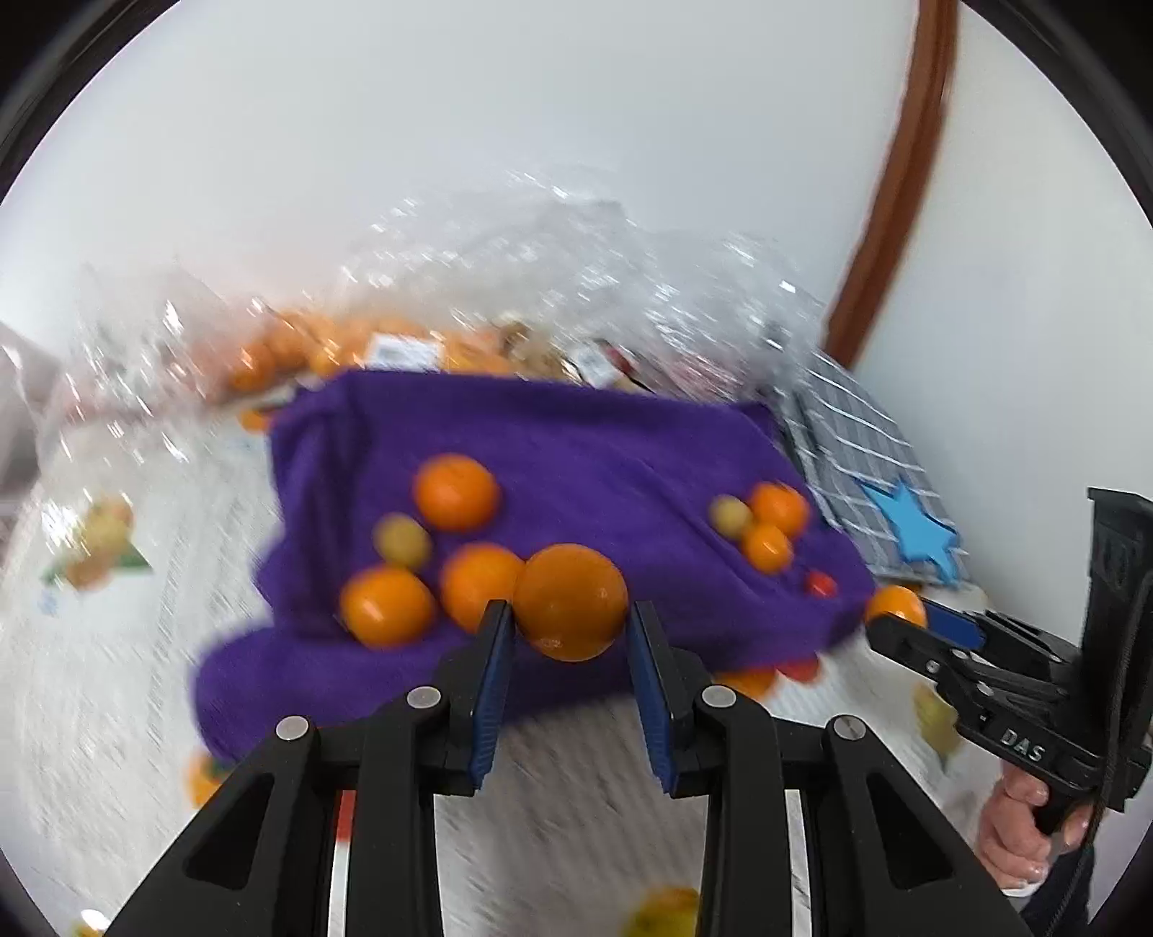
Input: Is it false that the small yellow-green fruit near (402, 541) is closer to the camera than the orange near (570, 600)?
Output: yes
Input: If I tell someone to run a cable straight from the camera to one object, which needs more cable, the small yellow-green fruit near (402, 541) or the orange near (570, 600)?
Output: the small yellow-green fruit
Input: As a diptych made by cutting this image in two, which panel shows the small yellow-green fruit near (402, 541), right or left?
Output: left
